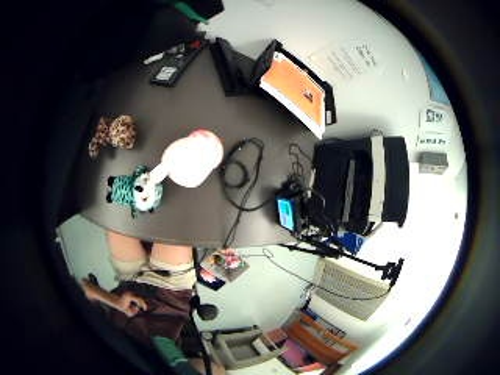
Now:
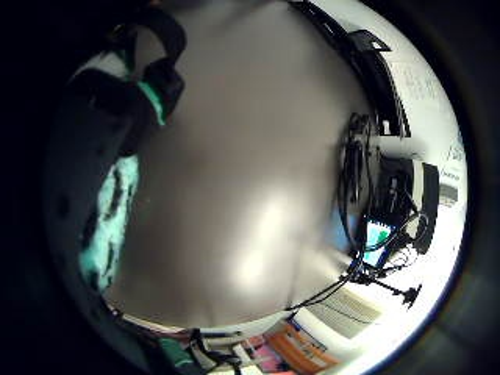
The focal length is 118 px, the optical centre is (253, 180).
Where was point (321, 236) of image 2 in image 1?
[220, 201]
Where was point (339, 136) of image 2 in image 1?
[223, 159]
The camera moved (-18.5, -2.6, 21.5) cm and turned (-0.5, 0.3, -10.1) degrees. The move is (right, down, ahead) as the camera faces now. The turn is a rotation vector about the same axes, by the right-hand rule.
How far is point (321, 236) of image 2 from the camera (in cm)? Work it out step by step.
Match in image 1: (220, 201)
Lens distortion: too large to triangulate
Estimated depth ~ 11.8 cm
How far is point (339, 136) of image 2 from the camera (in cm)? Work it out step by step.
Match in image 1: (223, 159)
Lens distortion: too large to triangulate
Estimated depth ~ 12.1 cm
